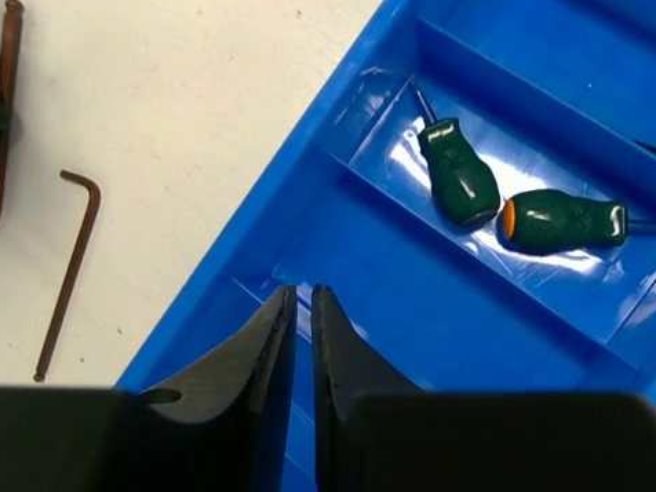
Would you say the thin dark hex key at (68, 175) is less than 20 cm from the gripper's fingertips?
no
In gripper-forward terms, how far away is the blue tray at (582, 29) from the tips? Roughly is fine.
21 cm
How far left or right of the fingertips is the blue tray at (582, 29)? Roughly is fine.
15 cm right
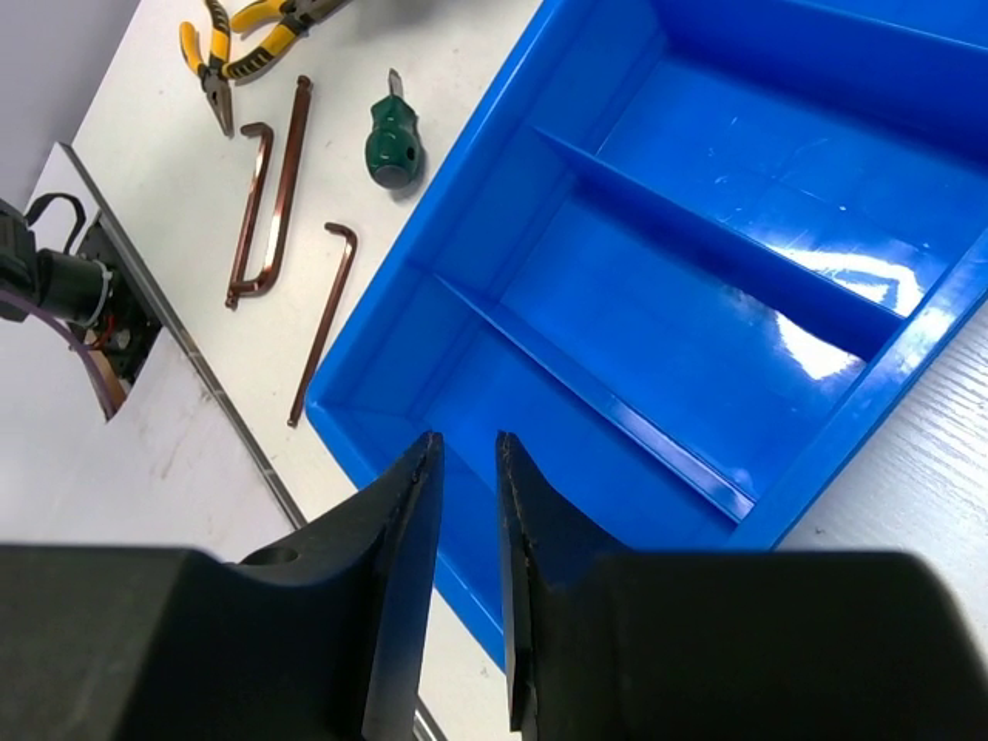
Would you say the screwdriver at (392, 153) is less than 20 cm from the gripper's fingertips?
no
In gripper-forward terms, how far away is the blue tray at (749, 324) from the tips? Roughly is fine.
11 cm
How far left or right of the fingertips is the blue tray at (749, 324)? Roughly is fine.
12 cm right
